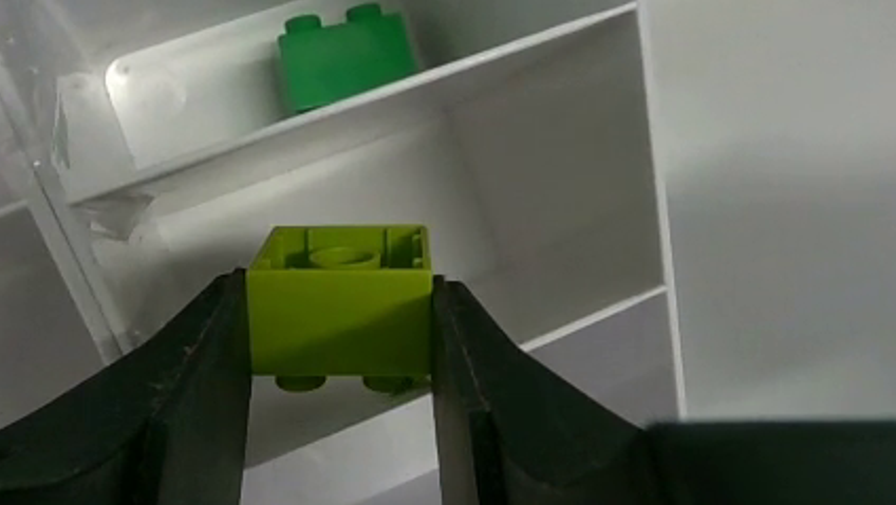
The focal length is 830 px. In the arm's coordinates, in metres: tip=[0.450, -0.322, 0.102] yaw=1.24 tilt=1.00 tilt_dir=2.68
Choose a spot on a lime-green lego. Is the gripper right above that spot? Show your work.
Lime-green lego: pixel (341, 290)
Spot straight below the gripper: (342, 298)
Gap right in the picture: about -0.002 m
Gap up in the picture: about 0.002 m
Picture right, in the arm's axes = (cos(yaw), sin(yaw)) = (cos(1.24), sin(1.24)) = (0.325, 0.946)
Picture up, in the arm's axes = (-sin(yaw), cos(yaw)) = (-0.946, 0.325)
Move = gap right * picture right + gap up * picture up = -0.002 * (0.325, 0.946) + 0.002 * (-0.946, 0.325) = (-0.003, -0.001) m
New position = tip + move = (0.450, -0.322) + (-0.003, -0.001) = (0.447, -0.323) m
Length of the move = sqrt((-0.003)^2 + (-0.001)^2) = 0.003 m
Lined up (within 0.02 m)? 0.003 < 0.02, so yes
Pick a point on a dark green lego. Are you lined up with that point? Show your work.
Dark green lego: pixel (341, 58)
Spot straight below the gripper: (342, 298)
Gap right in the picture: about 0.007 m
Gap up in the picture: about 0.059 m
Picture right, in the arm's axes = (cos(yaw), sin(yaw)) = (cos(1.24), sin(1.24)) = (0.325, 0.946)
Picture up, in the arm's axes = (-sin(yaw), cos(yaw)) = (-0.946, 0.325)
Move = gap right * picture right + gap up * picture up = 0.007 * (0.325, 0.946) + 0.059 * (-0.946, 0.325) = (-0.054, 0.026) m
New position = tip + move = (0.450, -0.322) + (-0.054, 0.026) = (0.396, -0.296) m
Length of the move = sqrt((-0.054)^2 + 0.026^2) = 0.060 m
Lined up (within 0.02 m)? 0.060 >= 0.02, so no
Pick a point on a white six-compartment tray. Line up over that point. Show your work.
White six-compartment tray: pixel (542, 140)
Spot straight below the gripper: (342, 298)
Gap right in the picture: about 0.048 m
Gap up in the picture: about 0.035 m
Picture right, in the arm's axes = (cos(yaw), sin(yaw)) = (cos(1.24), sin(1.24)) = (0.325, 0.946)
Picture up, in the arm's axes = (-sin(yaw), cos(yaw)) = (-0.946, 0.325)
Move = gap right * picture right + gap up * picture up = 0.048 * (0.325, 0.946) + 0.035 * (-0.946, 0.325) = (-0.018, 0.057) m
New position = tip + move = (0.450, -0.322) + (-0.018, 0.057) = (0.432, -0.265) m
Length of the move = sqrt((-0.018)^2 + 0.057^2) = 0.060 m
Lined up already (within 0.02 m)? 0.060 >= 0.02, so no
